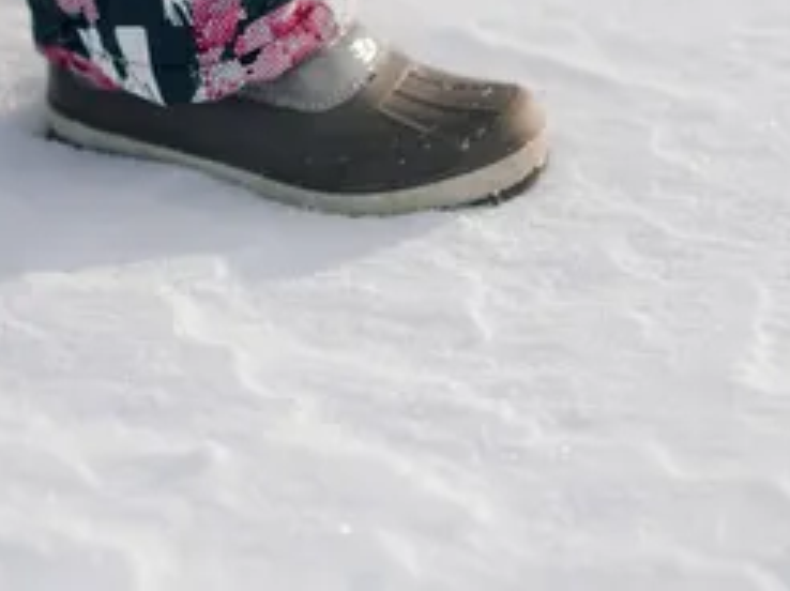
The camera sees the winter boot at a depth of 1.81 metres.
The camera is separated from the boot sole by 1.81 metres.
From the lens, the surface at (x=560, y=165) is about 1.85 metres away.
